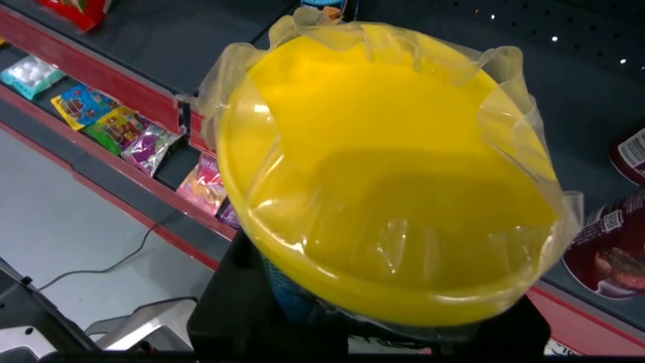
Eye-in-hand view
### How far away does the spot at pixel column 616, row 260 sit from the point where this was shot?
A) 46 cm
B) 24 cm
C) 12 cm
B) 24 cm

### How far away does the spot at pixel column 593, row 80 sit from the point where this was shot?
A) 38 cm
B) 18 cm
A) 38 cm

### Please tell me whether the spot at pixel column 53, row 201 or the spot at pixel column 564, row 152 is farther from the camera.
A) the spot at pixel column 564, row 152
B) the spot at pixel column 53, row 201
B) the spot at pixel column 53, row 201

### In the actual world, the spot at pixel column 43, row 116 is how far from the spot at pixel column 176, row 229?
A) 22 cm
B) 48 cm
B) 48 cm

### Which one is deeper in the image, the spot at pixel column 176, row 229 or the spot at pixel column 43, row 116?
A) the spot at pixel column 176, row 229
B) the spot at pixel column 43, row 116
A) the spot at pixel column 176, row 229

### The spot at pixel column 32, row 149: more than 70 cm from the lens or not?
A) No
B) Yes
B) Yes

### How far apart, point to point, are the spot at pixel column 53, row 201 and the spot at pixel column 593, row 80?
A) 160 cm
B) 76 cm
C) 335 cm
A) 160 cm

